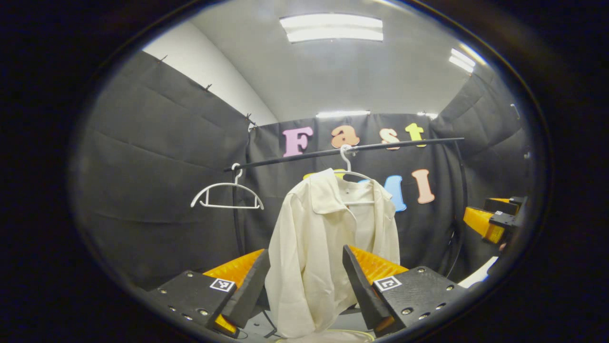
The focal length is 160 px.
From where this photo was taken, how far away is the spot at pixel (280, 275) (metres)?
0.294 metres.
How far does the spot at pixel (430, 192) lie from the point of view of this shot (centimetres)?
82.8 centimetres.
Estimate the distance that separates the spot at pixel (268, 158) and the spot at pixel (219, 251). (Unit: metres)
0.984 metres.
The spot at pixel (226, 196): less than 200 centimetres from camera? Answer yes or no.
Yes.
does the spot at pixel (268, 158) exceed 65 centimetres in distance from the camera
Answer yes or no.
Yes.
